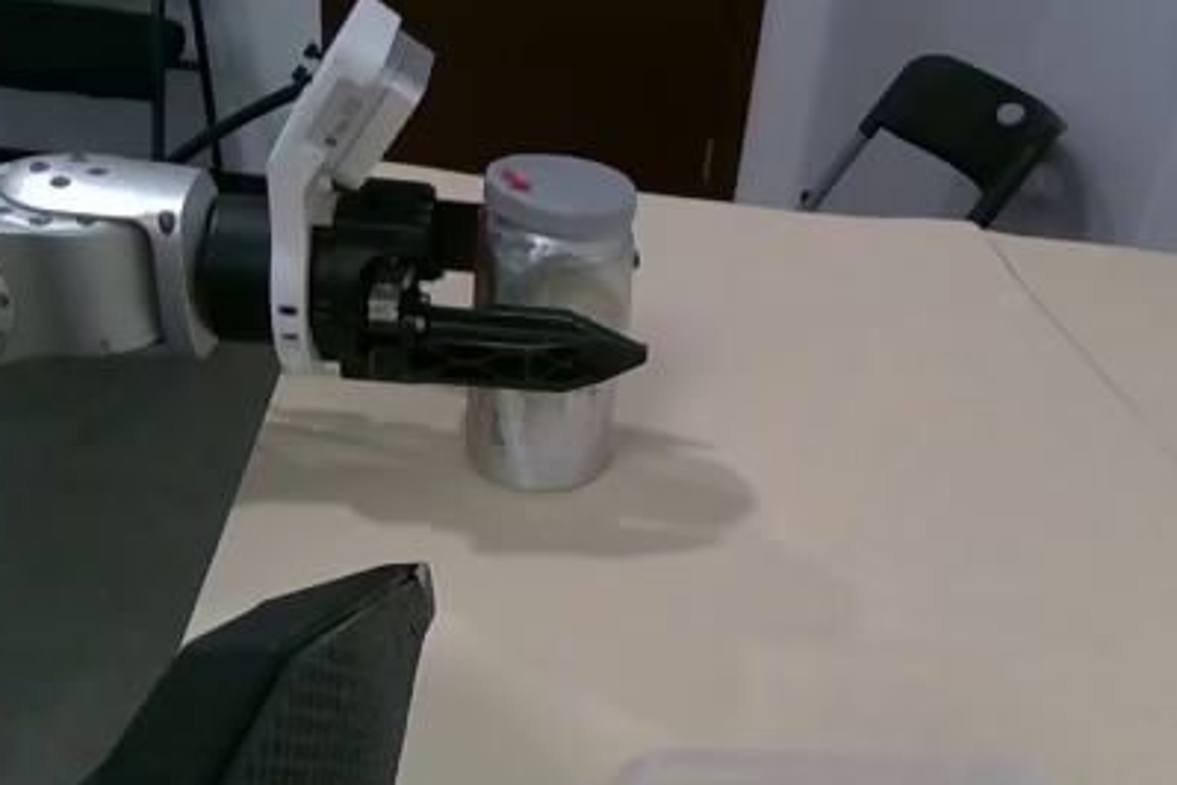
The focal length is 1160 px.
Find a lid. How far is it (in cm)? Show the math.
Pixel: (561, 196)
Opposite edges: (483, 185), (635, 207)
Size in pixels = sqrt((635 - 483)^2 + (207 - 185)^2) = 154 px
True size ≈ 4.8 cm
Depth = focal length * true size / size in pixels = 1160 * 4.8 / 154 = 36.2 cm
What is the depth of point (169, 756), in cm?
6.5
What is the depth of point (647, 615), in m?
0.36
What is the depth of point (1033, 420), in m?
0.52
